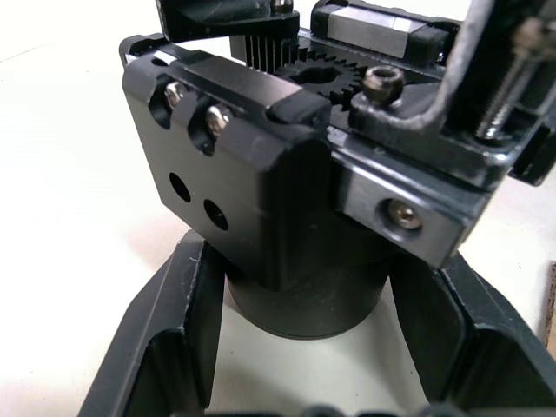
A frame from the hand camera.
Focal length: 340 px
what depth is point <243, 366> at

Around 88mm.

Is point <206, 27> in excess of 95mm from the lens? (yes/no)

No.

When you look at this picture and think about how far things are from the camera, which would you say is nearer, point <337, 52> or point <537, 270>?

Looks like point <337, 52>.

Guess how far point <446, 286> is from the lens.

Point <446, 286> sits about 64mm away.

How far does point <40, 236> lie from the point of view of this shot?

Somewhere near 113mm.

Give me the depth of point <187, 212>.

It's about 66mm away.

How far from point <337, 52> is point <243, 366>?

78mm or so.

